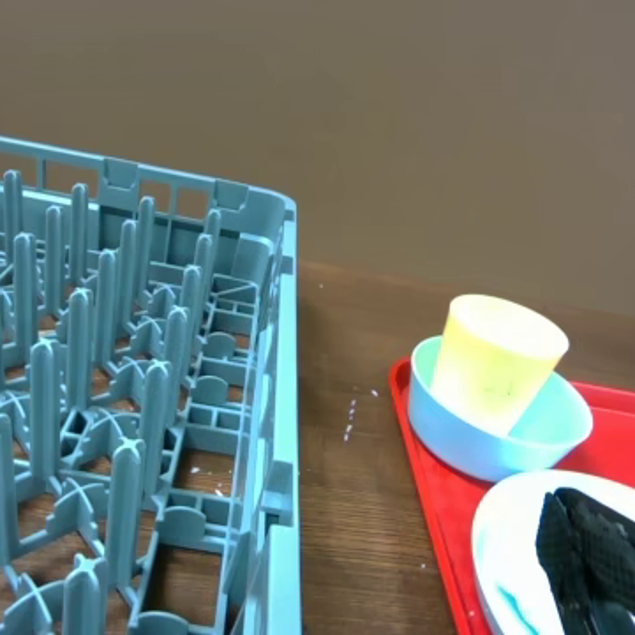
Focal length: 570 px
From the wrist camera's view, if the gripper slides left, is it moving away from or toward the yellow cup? away from
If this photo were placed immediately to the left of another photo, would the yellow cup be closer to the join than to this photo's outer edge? yes
